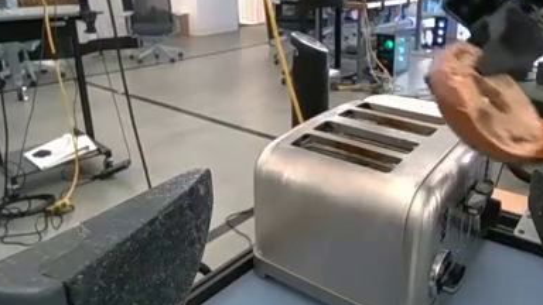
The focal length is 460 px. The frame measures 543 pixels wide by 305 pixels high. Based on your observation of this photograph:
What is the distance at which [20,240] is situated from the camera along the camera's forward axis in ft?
7.352

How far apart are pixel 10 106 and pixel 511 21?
403.3cm

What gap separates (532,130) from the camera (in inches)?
14.09

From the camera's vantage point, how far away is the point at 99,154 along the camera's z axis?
2.842 metres

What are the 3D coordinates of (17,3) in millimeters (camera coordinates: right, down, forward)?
(-1296, -775, 2502)

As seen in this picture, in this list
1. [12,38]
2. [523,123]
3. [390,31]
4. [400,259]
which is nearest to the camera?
[523,123]

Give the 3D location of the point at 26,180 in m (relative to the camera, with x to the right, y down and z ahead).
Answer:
(-1.328, 0.143, 2.738)

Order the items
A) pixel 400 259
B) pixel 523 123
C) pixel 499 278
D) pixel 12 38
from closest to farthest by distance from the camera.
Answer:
pixel 523 123
pixel 400 259
pixel 499 278
pixel 12 38

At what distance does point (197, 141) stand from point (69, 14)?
110.6cm

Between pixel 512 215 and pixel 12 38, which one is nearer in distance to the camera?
pixel 512 215

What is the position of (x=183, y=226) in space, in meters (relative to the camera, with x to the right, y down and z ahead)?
(-0.016, 0.014, 0.093)

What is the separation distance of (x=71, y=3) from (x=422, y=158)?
98.01 inches

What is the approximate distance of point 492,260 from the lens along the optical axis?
639 mm

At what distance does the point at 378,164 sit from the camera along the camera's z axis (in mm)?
529

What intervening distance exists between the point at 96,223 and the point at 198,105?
3.925 m

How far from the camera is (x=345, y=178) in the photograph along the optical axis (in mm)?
512

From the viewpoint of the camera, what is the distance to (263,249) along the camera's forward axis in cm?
61.8

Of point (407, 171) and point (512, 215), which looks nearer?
point (407, 171)

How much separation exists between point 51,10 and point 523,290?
253.8cm

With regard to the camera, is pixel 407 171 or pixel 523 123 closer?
pixel 523 123

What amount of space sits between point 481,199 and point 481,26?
0.231 metres

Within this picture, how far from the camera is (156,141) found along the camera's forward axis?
3.235 metres

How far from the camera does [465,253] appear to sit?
1.894 ft
